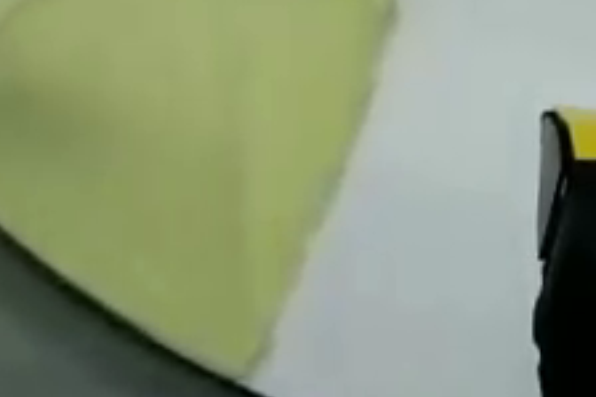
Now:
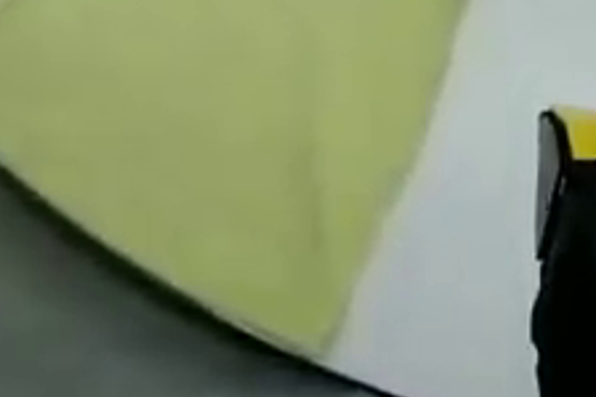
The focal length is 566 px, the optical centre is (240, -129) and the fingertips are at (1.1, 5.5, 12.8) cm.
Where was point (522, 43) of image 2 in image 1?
[450, 63]
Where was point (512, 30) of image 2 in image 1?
[439, 50]
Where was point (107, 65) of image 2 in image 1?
[57, 98]
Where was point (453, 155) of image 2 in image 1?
[382, 176]
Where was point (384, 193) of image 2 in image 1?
[309, 217]
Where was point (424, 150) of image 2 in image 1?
[348, 173]
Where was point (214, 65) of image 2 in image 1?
[151, 95]
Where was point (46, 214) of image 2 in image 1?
[8, 243]
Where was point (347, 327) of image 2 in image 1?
[271, 349]
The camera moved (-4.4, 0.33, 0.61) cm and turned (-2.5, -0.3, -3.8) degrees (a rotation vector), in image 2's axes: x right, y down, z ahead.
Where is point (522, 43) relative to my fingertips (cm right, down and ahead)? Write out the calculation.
Match in image 1: (450, 63)
Lens distortion: too large to triangulate
Estimated depth ≈ 25.0 cm
Right of the camera ≈ 14.2 cm
Down from the camera ≈ 8.7 cm
Offset = (right, down, depth) − fingertips = (14.2, 8.7, 25.0) − (1.1, 5.5, 12.8) = (13.1, 3.2, 12.2) cm
Would the fingertips close on that exact spot? no
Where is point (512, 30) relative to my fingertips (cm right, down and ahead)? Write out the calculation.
Match in image 1: (439, 50)
Lens distortion: too large to triangulate
Estimated depth ≈ 25.8 cm
Right of the camera ≈ 13.9 cm
Down from the camera ≈ 8.2 cm
Offset = (right, down, depth) − fingertips = (13.9, 8.2, 25.8) − (1.1, 5.5, 12.8) = (12.8, 2.7, 13.0) cm
Would the fingertips close on that exact spot? no
